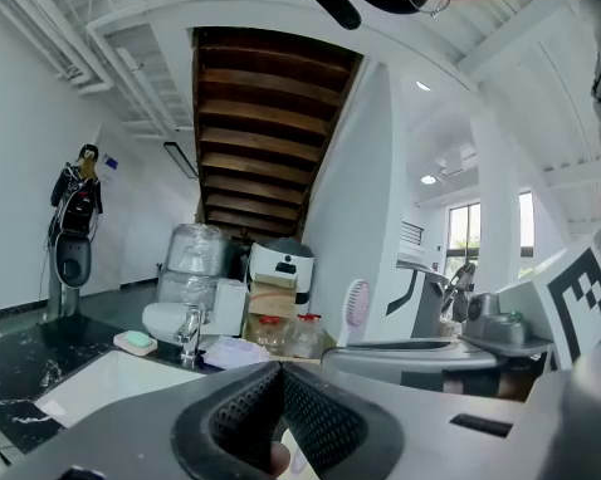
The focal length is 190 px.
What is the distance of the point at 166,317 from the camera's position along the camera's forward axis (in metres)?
0.949

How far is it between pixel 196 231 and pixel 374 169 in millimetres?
1402

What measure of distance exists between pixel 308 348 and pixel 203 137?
82.65 inches

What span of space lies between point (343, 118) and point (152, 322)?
99.46 inches

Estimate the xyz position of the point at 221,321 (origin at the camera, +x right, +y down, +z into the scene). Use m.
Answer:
(-0.499, 0.512, 1.070)

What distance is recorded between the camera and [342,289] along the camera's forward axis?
1210 mm

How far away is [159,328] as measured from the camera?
89.8 cm

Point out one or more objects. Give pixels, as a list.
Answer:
- cup [301, 476]

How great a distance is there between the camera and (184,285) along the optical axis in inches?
53.73

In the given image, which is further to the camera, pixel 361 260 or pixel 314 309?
pixel 314 309

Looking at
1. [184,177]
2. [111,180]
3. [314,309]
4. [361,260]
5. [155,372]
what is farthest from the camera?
[184,177]

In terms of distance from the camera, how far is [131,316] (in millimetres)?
1580

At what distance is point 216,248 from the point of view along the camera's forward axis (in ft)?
5.024

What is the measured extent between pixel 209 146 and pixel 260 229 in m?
1.235

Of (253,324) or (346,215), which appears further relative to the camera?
(346,215)

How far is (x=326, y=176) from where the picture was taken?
7.325ft

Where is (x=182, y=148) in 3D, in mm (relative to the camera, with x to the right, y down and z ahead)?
(-1786, -1500, 2577)

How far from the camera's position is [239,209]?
2.383 meters
